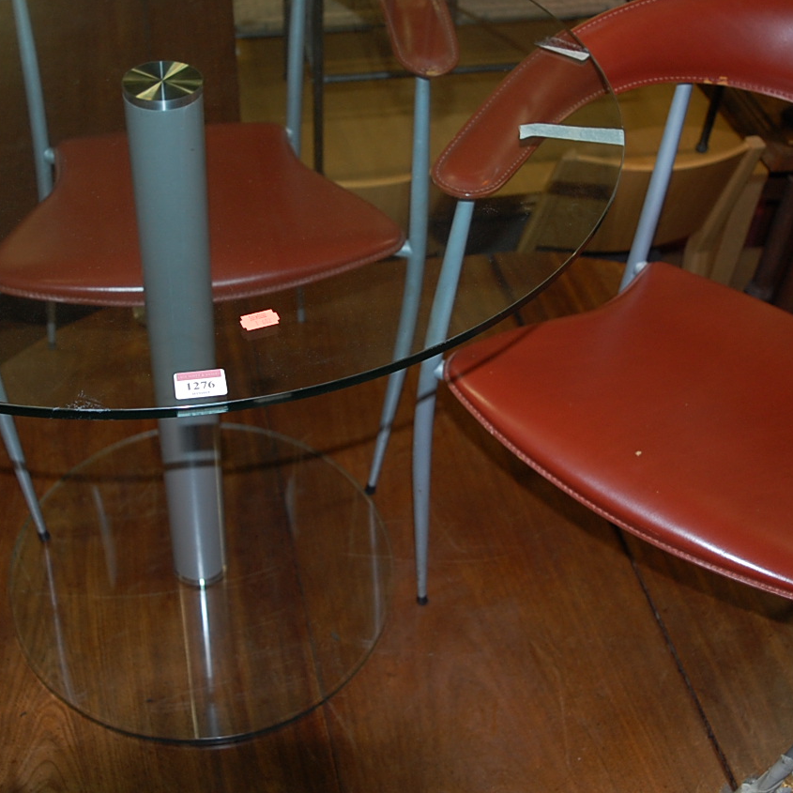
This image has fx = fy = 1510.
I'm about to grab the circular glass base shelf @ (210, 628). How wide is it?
Around 0.40 m, I'd say.
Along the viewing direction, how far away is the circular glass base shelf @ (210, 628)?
I'd say 1.60 m.
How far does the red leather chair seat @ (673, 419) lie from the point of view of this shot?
About 1.39 m from the camera.
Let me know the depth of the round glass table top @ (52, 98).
Maybe 1.49 m.
